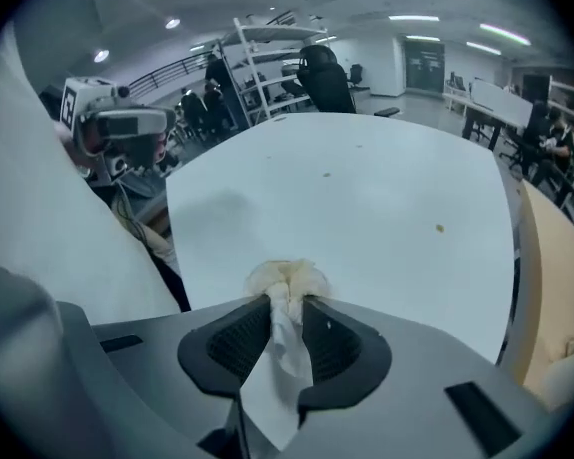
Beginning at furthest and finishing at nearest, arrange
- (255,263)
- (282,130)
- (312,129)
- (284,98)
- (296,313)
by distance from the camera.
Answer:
(284,98) > (282,130) > (312,129) > (255,263) > (296,313)

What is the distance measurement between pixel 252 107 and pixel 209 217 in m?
2.82

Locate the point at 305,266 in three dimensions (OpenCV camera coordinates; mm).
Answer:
(15, 29, 118)

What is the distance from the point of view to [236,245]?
0.17 metres

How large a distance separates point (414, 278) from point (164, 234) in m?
2.13

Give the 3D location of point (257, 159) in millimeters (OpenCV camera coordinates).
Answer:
(-66, -157, 316)

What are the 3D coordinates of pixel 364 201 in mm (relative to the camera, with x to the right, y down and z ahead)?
(92, -33, 167)

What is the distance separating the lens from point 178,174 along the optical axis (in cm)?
43.7

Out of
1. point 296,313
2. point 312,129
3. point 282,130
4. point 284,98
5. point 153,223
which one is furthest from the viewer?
point 284,98

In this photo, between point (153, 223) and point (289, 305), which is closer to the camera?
point (289, 305)

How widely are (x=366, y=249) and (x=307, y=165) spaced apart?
177mm

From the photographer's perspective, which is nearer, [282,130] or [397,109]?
[282,130]

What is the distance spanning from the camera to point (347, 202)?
17.3 cm

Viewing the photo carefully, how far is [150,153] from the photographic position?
0.16 metres

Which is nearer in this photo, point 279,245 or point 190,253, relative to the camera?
point 279,245

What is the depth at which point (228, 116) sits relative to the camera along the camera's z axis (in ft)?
9.32

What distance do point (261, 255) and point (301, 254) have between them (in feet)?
0.14

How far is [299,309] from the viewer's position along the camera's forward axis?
10.4cm

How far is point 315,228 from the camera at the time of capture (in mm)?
161

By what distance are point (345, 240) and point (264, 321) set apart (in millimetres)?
102

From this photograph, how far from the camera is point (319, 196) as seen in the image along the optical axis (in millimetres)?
191

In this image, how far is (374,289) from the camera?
4.26 inches

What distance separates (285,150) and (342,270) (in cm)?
28.4
